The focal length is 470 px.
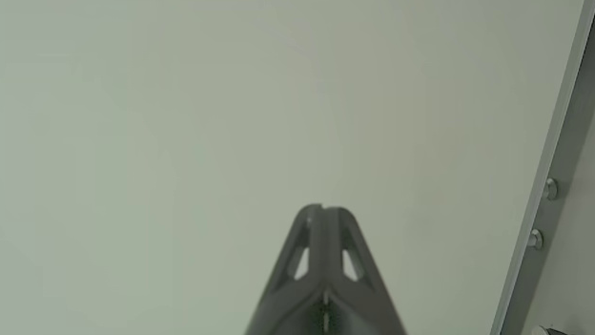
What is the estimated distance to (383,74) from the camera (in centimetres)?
62.9

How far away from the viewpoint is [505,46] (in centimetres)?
61.8

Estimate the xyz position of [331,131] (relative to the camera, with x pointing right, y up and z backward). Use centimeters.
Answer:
(4.8, 5.1, -66.2)

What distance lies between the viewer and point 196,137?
2.137 ft

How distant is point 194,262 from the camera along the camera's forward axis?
0.743 m

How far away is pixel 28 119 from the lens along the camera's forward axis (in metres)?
0.618

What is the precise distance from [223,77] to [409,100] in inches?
10.02

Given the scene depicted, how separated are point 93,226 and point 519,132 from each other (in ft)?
2.108

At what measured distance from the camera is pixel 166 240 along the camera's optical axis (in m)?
0.720

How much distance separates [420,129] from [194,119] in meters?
0.317

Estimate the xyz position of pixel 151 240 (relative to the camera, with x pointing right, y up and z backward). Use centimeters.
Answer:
(-22.3, -11.3, -71.7)

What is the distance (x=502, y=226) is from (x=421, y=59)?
321mm

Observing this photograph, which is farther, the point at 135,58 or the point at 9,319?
the point at 9,319

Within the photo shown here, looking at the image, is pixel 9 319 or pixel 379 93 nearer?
pixel 379 93

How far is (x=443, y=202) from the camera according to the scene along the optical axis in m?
0.725

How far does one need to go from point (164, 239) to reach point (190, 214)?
61 millimetres

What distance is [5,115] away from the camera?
2.012 feet

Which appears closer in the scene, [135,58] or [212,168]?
[135,58]

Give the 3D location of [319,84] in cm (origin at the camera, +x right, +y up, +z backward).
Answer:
(3.1, 11.1, -63.1)

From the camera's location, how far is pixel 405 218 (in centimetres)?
73.4

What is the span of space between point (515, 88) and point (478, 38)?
9.5cm
